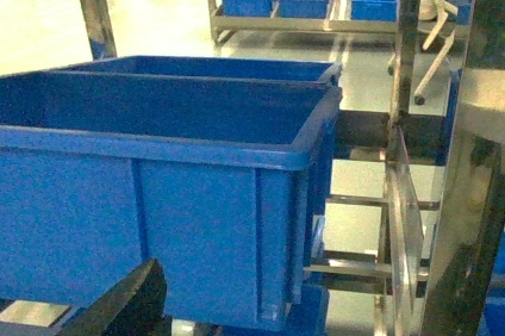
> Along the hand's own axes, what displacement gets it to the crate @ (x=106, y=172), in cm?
18.1 centimeters left, 13.0 centimeters down and 26.0 centimeters forward
